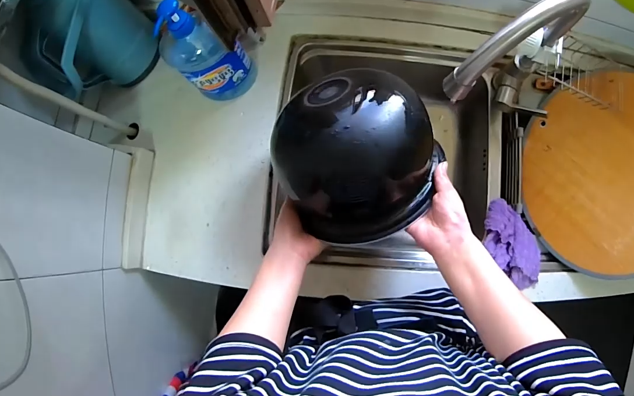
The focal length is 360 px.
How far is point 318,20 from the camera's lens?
0.651 metres

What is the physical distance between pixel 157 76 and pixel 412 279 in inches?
25.56

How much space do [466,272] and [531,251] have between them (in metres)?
0.268

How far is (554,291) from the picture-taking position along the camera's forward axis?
1.751 feet

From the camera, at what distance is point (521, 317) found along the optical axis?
31.2cm

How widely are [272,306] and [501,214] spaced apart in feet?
1.404

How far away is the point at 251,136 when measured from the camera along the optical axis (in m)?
0.647

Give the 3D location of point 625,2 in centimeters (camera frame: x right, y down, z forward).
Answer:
(48.8, -32.4, 35.3)

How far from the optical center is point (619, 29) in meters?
0.477

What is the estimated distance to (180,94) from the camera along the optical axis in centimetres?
68.7

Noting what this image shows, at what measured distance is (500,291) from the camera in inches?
13.20

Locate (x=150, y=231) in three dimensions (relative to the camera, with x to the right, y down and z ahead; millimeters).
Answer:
(-331, 68, 650)

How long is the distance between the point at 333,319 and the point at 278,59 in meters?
0.476

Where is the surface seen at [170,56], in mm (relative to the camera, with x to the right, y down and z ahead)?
(-256, -225, 530)

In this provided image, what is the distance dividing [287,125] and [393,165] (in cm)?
14.5

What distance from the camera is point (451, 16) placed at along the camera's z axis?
0.560m

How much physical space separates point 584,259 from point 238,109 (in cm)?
70.7

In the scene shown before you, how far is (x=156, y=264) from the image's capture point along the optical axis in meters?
0.632
